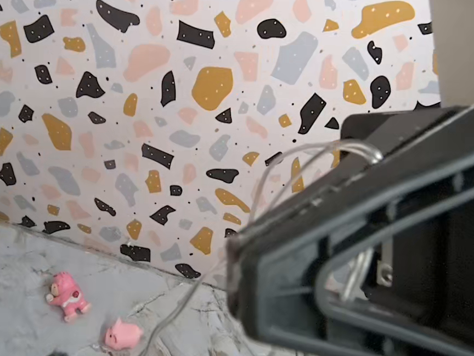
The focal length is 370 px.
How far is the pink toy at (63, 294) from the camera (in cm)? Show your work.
Actual span: about 5.6 cm
Edge pixels: (53, 279), (77, 314)
Span in pixels = sqrt((77 - 53)^2 + (314 - 279)^2) = 42 px
Depth = focal length * actual span / span in pixels = 370 * 5.6 / 42 = 49.3 cm
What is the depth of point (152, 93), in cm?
52.7
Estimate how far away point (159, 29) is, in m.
0.48
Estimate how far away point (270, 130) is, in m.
0.54
